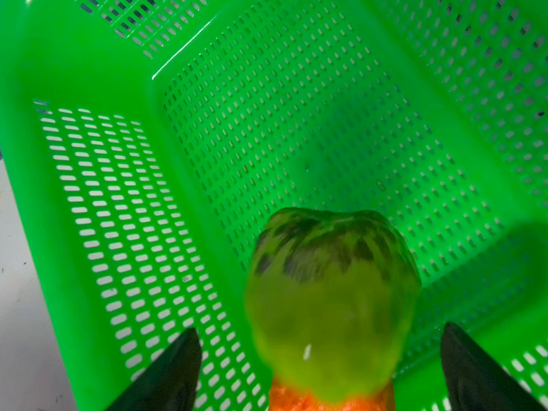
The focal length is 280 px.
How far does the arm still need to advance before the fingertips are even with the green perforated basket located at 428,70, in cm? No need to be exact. 14
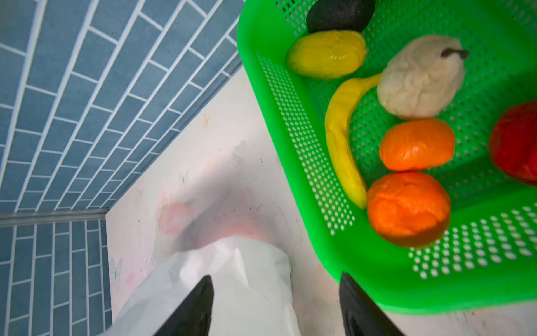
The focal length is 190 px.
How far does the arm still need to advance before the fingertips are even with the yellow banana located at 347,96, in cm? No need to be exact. 19
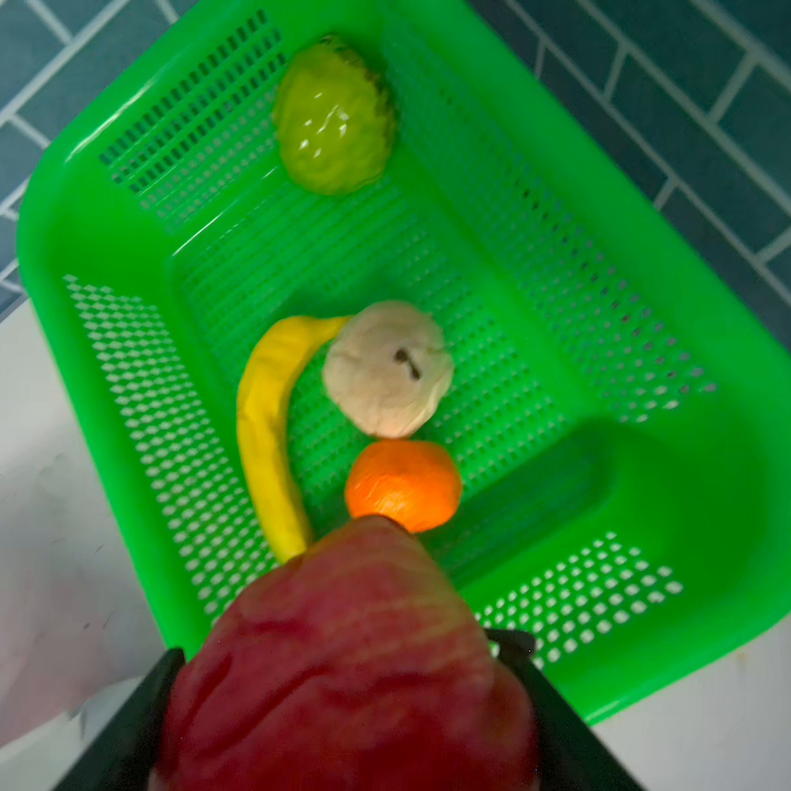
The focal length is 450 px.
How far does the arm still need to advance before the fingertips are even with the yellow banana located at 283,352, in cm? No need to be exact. 20
